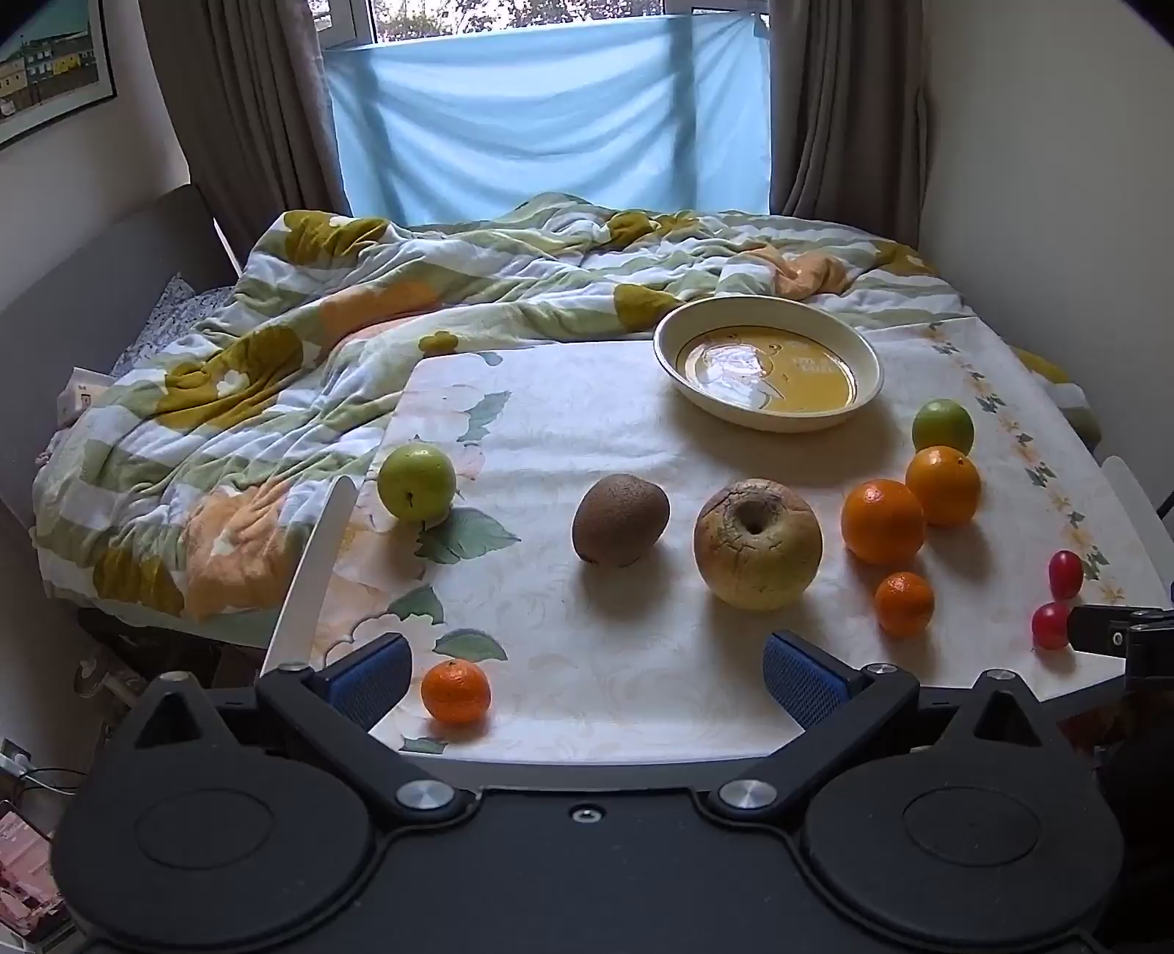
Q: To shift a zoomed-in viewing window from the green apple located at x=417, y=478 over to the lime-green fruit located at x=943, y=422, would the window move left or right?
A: Right.
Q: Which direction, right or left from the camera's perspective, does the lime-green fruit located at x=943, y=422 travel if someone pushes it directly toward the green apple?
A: Left.
